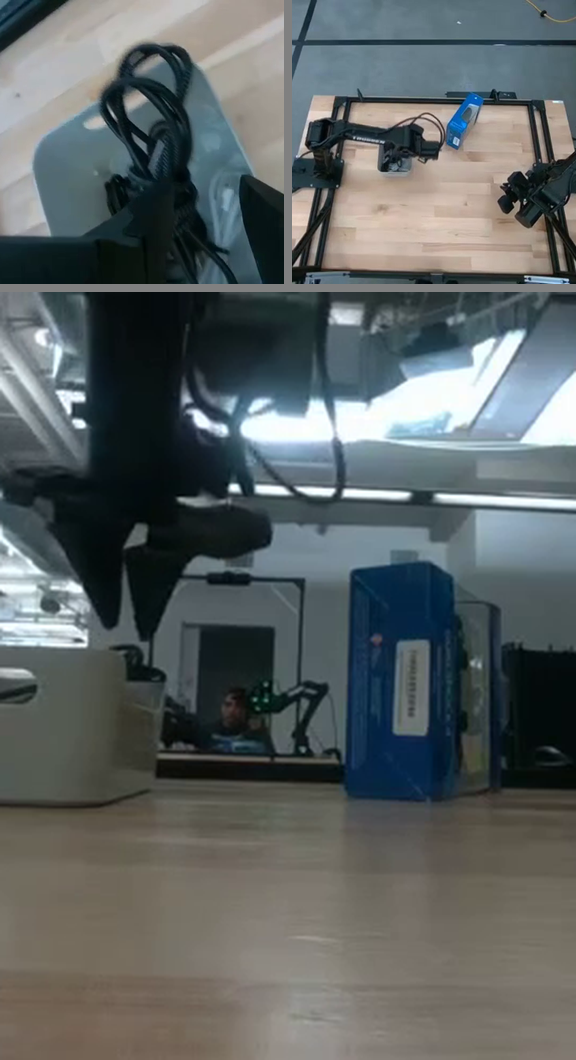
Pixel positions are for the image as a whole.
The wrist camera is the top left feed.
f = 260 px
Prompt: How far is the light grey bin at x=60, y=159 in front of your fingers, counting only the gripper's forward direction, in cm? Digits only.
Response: 8.3

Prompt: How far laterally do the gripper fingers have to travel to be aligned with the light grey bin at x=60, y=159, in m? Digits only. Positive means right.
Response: -0.103

